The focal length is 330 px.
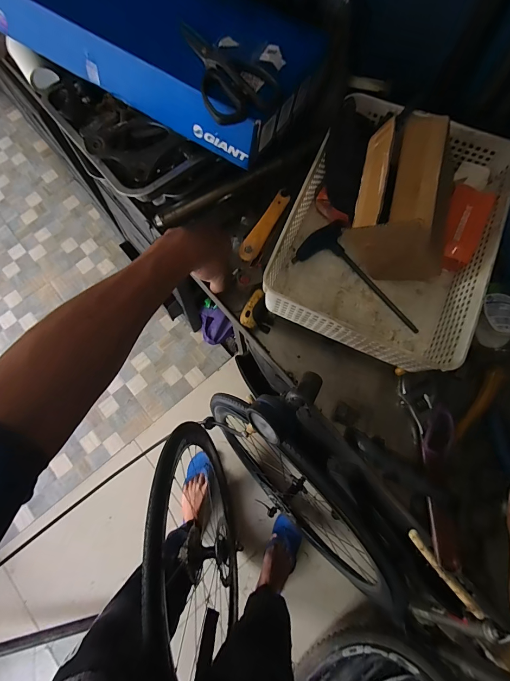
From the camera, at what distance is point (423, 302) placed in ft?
1.503

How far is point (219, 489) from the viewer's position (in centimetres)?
113.6

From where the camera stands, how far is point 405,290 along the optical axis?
46.7 cm

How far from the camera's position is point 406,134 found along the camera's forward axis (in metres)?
0.373

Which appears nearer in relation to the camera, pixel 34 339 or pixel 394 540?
pixel 34 339

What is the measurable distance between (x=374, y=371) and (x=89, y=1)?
0.641 meters

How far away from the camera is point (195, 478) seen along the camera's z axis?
3.897 feet

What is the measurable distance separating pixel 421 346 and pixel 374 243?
0.165m

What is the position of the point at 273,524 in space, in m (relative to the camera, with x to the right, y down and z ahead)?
(0.064, 0.649, 1.148)

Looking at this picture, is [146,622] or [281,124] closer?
[281,124]

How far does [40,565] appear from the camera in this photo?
1.192 meters

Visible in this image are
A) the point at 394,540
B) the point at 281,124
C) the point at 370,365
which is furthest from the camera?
the point at 394,540

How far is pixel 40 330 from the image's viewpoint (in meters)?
0.263

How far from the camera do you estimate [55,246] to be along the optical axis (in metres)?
1.484

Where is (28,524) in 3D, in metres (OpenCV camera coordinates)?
(-0.810, 0.658, 1.164)

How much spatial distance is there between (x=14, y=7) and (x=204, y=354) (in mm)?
1061

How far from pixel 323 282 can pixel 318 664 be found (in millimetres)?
1218

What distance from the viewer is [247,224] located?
21.19 inches

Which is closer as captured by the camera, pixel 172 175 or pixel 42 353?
pixel 42 353

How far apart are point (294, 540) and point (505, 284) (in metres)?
1.050

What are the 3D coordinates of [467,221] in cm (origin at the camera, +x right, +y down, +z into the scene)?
(28.5, -15.9, 43.7)

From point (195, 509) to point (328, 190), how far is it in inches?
43.08

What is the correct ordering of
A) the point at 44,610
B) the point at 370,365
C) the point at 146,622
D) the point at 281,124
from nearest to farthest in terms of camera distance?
1. the point at 281,124
2. the point at 370,365
3. the point at 146,622
4. the point at 44,610
